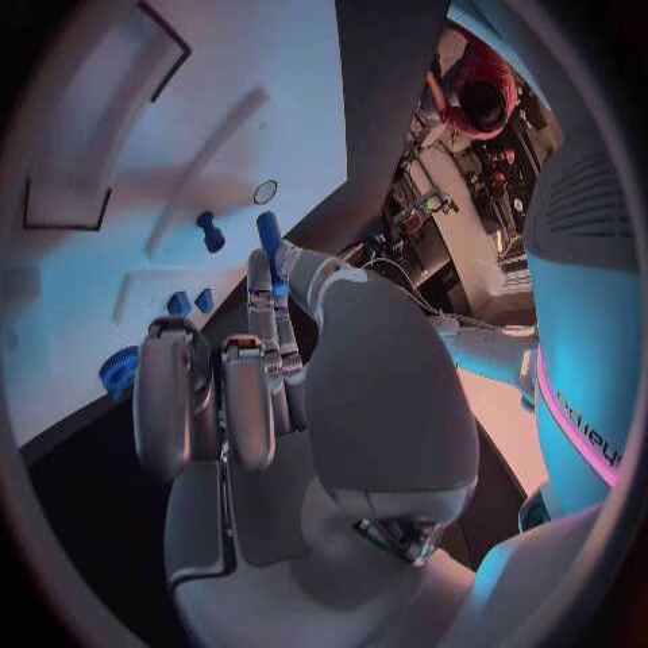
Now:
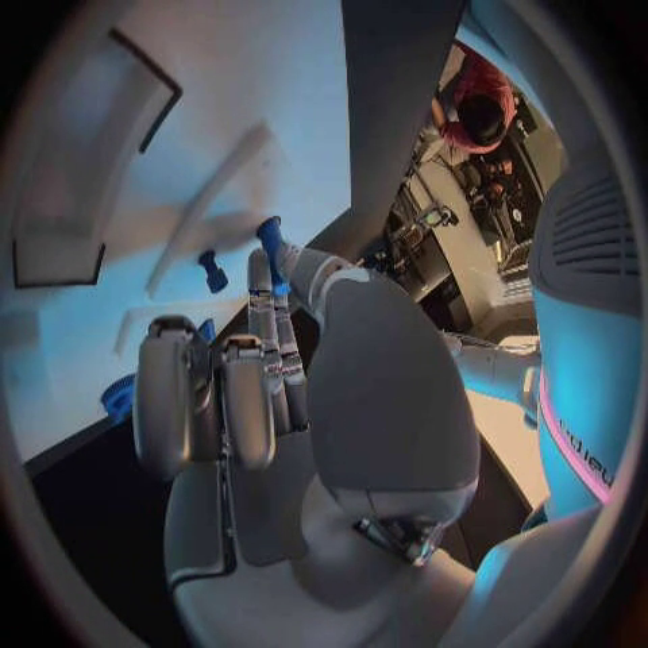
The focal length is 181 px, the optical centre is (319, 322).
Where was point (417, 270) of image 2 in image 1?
[417, 255]
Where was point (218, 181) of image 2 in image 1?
[217, 141]
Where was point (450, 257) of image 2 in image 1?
[450, 244]
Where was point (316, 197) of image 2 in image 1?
[312, 166]
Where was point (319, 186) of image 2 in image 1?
[315, 155]
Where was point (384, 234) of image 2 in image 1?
[382, 214]
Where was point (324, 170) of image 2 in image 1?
[320, 138]
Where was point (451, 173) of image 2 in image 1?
[452, 160]
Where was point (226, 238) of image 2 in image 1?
[224, 201]
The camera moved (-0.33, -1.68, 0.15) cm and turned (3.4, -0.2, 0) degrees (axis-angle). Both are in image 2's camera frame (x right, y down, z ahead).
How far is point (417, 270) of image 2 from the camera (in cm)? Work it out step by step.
Match in image 1: (417, 255)
Lens distortion: too large to triangulate
Depth by eye: about 126.7 cm
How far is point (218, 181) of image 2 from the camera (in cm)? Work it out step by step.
Match in image 1: (217, 141)
Lens distortion: too large to triangulate
Depth by eye: about 7.3 cm
